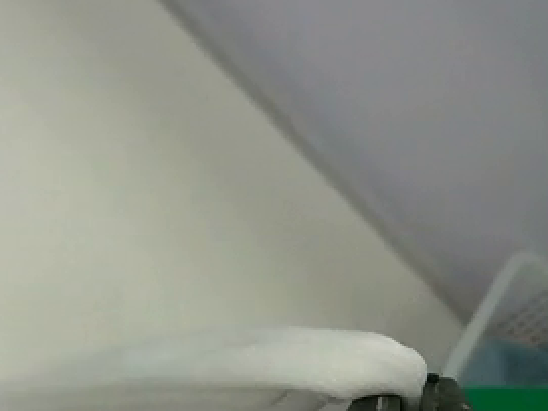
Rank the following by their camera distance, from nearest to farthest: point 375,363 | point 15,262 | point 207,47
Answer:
1. point 375,363
2. point 15,262
3. point 207,47

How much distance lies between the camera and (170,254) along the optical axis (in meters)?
0.643

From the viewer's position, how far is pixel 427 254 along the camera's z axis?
791mm

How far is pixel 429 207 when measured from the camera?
0.764m

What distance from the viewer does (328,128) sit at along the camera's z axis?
2.597 feet

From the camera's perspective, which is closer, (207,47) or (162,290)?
(162,290)

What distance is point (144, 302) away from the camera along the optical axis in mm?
609

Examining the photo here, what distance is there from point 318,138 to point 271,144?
6.1 centimetres

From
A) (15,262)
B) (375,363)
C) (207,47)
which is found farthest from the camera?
(207,47)

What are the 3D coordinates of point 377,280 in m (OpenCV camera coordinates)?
(0.096, 0.070, 0.735)

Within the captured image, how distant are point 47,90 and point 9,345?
21.6cm

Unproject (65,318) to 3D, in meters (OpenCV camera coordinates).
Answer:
(-0.141, 0.079, 0.575)

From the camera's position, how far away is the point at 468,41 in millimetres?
661

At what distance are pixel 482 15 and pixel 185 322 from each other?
339mm

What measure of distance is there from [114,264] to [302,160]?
0.746 feet

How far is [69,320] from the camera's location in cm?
57.4

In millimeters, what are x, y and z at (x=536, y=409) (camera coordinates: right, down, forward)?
(181, 141, 524)

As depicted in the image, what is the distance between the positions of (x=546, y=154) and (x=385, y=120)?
15.7cm

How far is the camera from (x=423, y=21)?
0.676 m

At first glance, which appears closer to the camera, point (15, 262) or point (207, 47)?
point (15, 262)

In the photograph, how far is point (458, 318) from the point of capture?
30.03 inches

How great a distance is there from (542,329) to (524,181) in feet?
0.477
